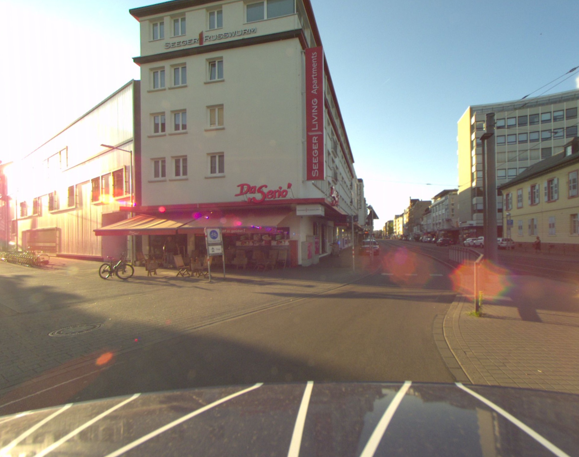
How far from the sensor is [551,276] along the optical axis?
34.9ft

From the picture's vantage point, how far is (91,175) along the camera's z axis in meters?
23.9

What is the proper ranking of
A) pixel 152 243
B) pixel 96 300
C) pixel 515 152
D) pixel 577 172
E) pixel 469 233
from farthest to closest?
1. pixel 469 233
2. pixel 515 152
3. pixel 577 172
4. pixel 152 243
5. pixel 96 300

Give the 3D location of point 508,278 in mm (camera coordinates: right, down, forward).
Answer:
(8170, 1863, 10116)

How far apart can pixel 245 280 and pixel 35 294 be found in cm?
718

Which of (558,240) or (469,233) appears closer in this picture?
(558,240)

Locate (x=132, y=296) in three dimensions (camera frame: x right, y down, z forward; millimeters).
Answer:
(-5025, 2192, 9674)

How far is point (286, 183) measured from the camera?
16097 mm

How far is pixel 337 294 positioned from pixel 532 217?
38346mm

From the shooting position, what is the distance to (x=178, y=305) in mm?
8045

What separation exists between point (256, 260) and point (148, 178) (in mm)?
9716

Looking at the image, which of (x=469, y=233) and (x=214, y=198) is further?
(x=469, y=233)

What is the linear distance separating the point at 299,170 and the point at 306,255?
466 cm

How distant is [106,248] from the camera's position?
2268 cm

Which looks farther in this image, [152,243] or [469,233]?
[469,233]

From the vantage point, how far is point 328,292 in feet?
29.4

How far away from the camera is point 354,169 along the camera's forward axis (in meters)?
56.2

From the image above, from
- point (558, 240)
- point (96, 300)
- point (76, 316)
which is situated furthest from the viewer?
point (558, 240)

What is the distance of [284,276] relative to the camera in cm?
1299

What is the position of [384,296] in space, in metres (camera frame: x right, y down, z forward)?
(2.75, 1.96, 8.05)

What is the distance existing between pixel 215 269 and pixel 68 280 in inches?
262

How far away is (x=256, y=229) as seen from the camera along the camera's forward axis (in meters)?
12.8

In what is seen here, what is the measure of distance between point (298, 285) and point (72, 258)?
2517cm
